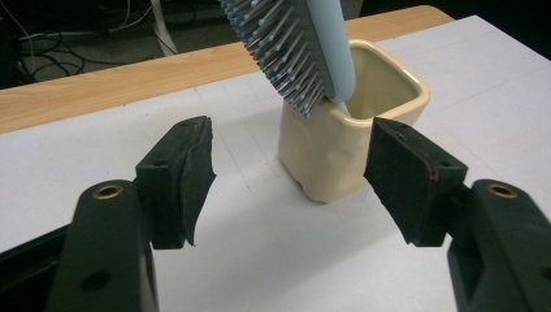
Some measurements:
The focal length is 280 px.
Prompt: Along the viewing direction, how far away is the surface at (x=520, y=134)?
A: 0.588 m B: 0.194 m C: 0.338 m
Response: C

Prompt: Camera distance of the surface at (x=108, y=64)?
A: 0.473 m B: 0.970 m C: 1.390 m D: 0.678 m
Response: C

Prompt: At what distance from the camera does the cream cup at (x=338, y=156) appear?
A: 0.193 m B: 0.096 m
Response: A

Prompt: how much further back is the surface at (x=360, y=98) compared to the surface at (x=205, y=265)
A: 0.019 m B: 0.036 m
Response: B

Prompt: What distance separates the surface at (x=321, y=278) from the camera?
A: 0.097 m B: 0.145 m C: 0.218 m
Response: C

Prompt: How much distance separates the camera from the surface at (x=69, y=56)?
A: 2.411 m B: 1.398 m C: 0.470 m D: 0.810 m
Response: B

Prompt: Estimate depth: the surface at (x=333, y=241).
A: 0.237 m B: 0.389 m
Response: A

